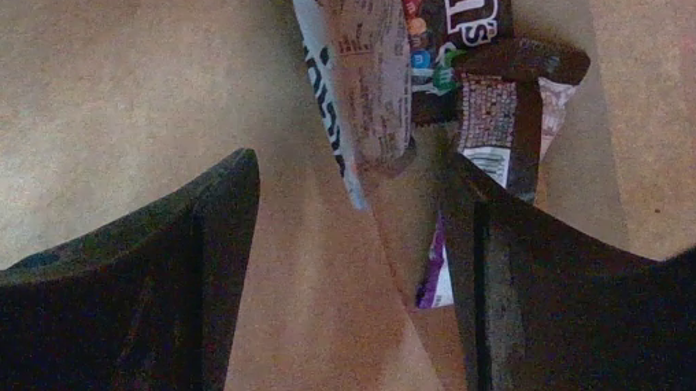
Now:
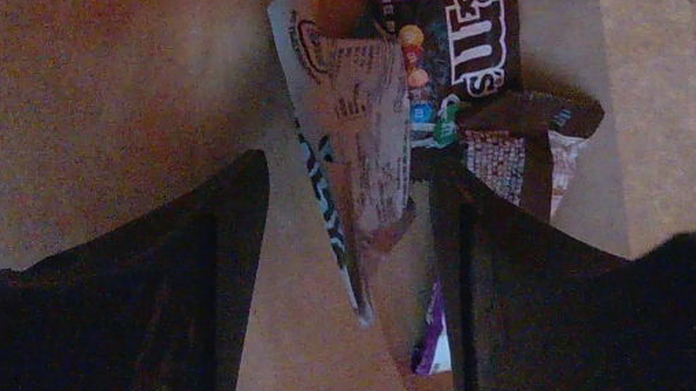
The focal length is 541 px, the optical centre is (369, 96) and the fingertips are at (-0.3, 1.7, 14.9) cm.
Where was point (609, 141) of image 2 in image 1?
[595, 87]
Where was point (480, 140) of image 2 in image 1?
[474, 82]
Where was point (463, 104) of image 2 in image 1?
[459, 52]
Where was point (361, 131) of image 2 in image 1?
[363, 67]
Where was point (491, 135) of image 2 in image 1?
[484, 78]
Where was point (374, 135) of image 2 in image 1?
[376, 73]
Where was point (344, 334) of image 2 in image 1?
[350, 254]
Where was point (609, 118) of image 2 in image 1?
[594, 66]
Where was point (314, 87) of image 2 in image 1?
[317, 10]
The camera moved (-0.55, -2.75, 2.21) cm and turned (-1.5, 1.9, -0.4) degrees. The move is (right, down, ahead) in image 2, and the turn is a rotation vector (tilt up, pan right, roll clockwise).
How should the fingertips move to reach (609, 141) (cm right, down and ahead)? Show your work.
Match in image 1: (595, 87)
Lens distortion: small
Without the rotation = (595, 87) rotated by (1.5, -1.9, 0.4) degrees = (574, 75)
Shift in y = 75 − 141 = -66 px
Pixels from centre = 75 − 96 = -21 px
Depth = (focal length × move down − pixels from centre × move ahead) ÷ shift = (541 × (-2.75) − (-21) × 2.21) ÷ (-66) = (-1487.75 − (-46.41)) ÷ (-66) = -1441.34 ÷ (-66) = 21.8 cm
Right of the camera = (x − centre x) × depth ÷ focal length = (609 − 369) × 21.8 ÷ 541 = 9.7 cm
Down from the camera = (y − centre y) × depth ÷ focal length = (141 − 96) × 21.8 ÷ 541 = 1.8 cm
Offset = (right, down, depth) − fingertips = (9.7, 1.8, 21.8) − (-0.3, 1.7, 14.9) = (10.0, 0.1, 6.9) cm
If I closed now, would that point be between the fingertips? no
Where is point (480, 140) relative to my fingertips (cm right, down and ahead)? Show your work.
Match in image 1: (474, 82)
Lens distortion: small
Without the rotation = (474, 82) rotated by (1.5, -1.9, 0.4) degrees = (456, 69)
Shift in y = 69 − 140 = -71 px
Pixels from centre = 69 − 96 = -27 px
Depth = (focal length × move down − pixels from centre × move ahead) ÷ shift = (541 × (-2.75) − (-27) × 2.21) ÷ (-71) = (-1487.75 − (-59.67)) ÷ (-71) = -1428.08 ÷ (-71) = 20.1 cm
Right of the camera = (x − centre x) × depth ÷ focal length = (480 − 369) × 20.1 ÷ 541 = 4.1 cm
Down from the camera = (y − centre y) × depth ÷ focal length = (140 − 96) × 20.1 ÷ 541 = 1.6 cm
Offset = (right, down, depth) − fingertips = (4.1, 1.6, 20.1) − (-0.3, 1.7, 14.9) = (4.4, -0.1, 5.2) cm
If I closed now, would that point be between the fingertips? no
